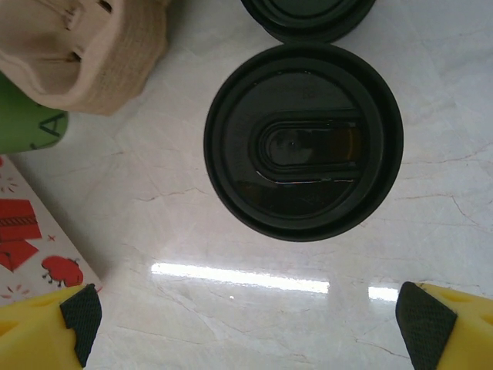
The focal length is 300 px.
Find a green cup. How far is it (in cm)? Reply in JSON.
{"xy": [31, 126], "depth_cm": 25.7}
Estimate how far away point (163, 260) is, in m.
0.295
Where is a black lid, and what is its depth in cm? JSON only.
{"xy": [303, 142], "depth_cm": 12.5}
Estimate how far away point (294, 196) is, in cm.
12.8
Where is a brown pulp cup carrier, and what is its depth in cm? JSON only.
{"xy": [75, 61], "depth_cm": 23.2}
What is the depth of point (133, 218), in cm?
29.7
